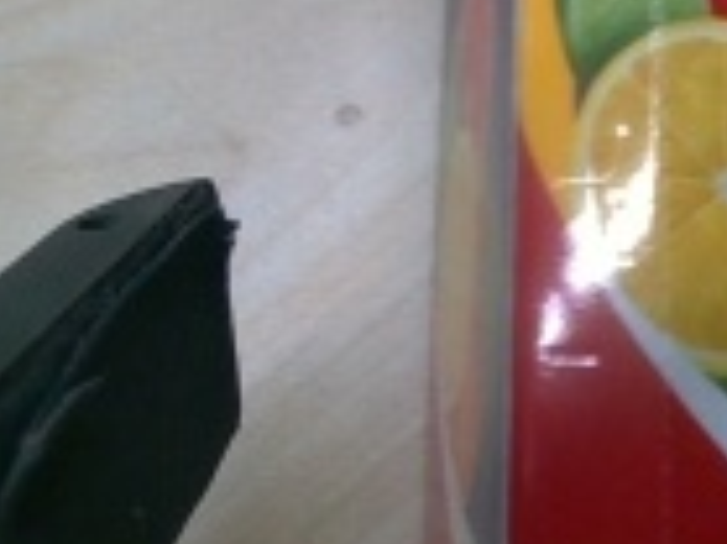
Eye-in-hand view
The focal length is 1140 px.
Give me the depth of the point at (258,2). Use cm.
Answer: 15.1 cm
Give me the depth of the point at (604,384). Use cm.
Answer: 8.9 cm
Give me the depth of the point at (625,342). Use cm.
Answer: 9.0 cm
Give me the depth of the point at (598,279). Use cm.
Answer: 9.1 cm
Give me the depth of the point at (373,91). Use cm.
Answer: 14.9 cm
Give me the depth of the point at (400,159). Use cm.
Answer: 14.7 cm
